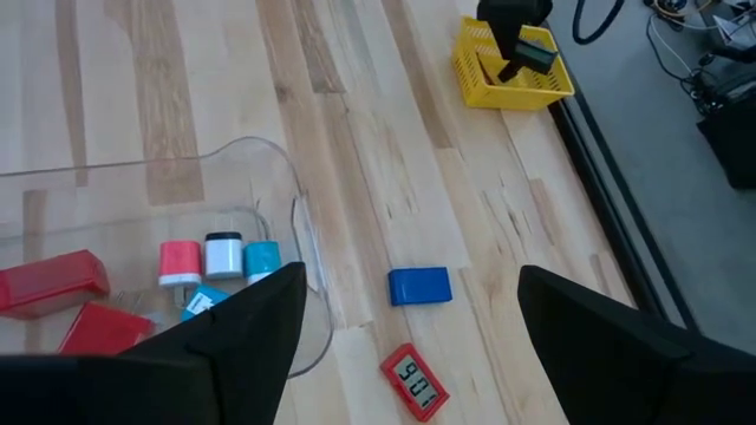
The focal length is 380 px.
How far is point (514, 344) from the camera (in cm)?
41.8
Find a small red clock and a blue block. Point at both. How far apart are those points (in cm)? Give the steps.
Small red clock: at (416, 384), depth ≈ 35.3 cm
Blue block: at (418, 285), depth ≈ 38.5 cm
Gap across the image ≈ 8.6 cm
Depth gap = 38.5 - 35.3 = 3.2 cm
Total distance = √(gap across the image² + depth gap²) = √(8.6² + 3.2²) = 9.2 cm
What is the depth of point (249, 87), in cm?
41.7
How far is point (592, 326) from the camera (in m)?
0.07
